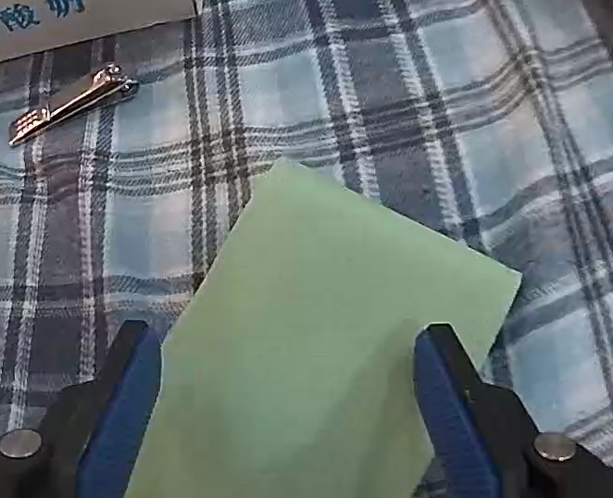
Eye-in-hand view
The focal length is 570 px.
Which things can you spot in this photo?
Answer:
A green sheet, a nail clipper, part of a box with blue writing and a plaid cloth are in view, along with the gripper's two fingers.
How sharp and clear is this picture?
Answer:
It is a little soft and grainy, but the main things are still easy to make out.
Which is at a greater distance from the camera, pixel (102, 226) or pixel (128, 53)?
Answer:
pixel (128, 53)
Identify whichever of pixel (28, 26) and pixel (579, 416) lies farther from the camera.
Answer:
pixel (28, 26)
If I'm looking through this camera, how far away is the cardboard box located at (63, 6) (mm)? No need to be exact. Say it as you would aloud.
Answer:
one hundred sixty-five millimetres
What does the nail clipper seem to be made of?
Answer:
Shiny metal
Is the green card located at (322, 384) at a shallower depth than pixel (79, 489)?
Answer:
no
